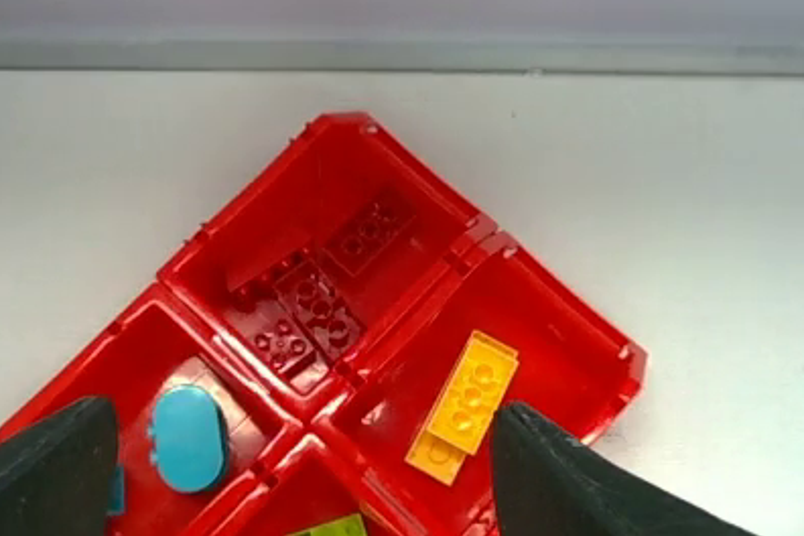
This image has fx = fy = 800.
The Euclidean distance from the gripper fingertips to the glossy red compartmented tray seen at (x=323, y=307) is 14.4 inches.
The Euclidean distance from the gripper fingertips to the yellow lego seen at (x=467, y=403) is 13.4 inches.
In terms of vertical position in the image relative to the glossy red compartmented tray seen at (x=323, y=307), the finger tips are further down.
